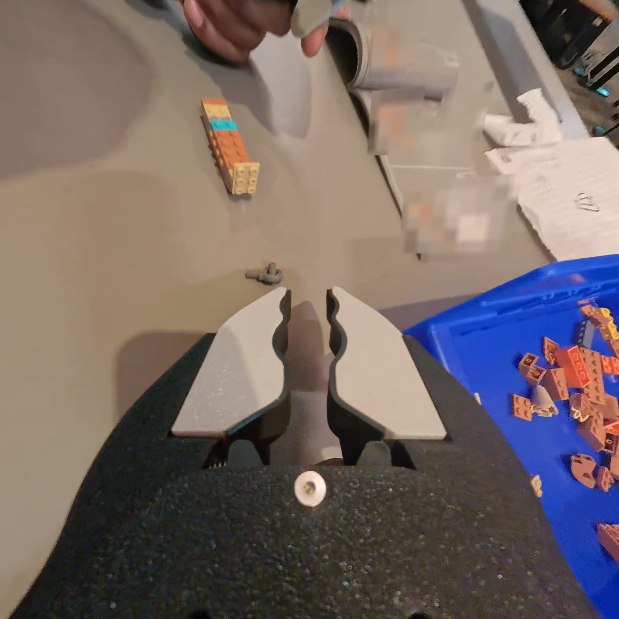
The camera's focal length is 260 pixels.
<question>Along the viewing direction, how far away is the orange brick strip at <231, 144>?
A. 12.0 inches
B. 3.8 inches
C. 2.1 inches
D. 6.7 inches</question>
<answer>D</answer>
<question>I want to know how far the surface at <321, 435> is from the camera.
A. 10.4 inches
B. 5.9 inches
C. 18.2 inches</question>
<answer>B</answer>
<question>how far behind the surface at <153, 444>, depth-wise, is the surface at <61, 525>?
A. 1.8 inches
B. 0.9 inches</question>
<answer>A</answer>
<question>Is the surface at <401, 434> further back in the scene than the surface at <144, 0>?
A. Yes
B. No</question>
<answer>B</answer>
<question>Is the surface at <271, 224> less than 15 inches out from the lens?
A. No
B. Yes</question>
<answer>B</answer>
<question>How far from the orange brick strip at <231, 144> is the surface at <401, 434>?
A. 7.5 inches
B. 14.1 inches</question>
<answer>A</answer>
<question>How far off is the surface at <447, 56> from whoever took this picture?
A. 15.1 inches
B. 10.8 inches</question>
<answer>B</answer>
